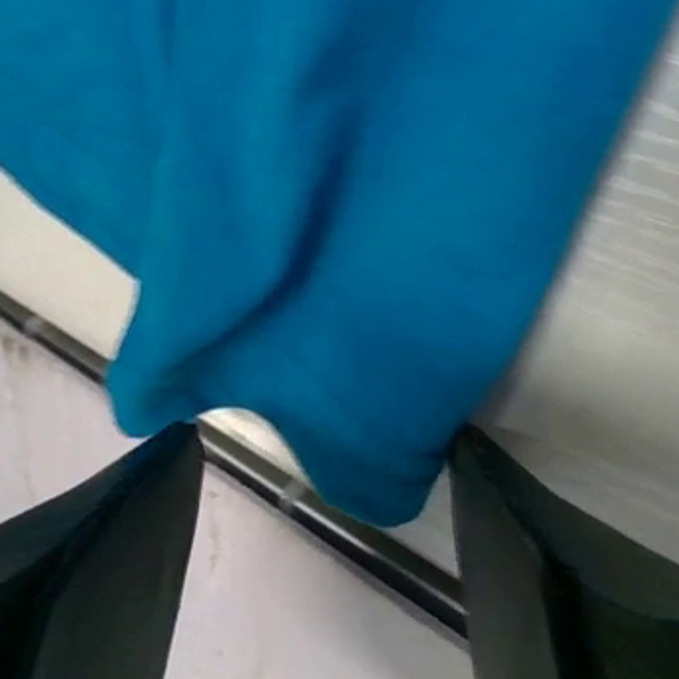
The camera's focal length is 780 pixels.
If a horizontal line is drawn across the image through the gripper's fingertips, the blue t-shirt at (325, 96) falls above it.
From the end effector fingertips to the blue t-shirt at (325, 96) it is 63 millimeters.
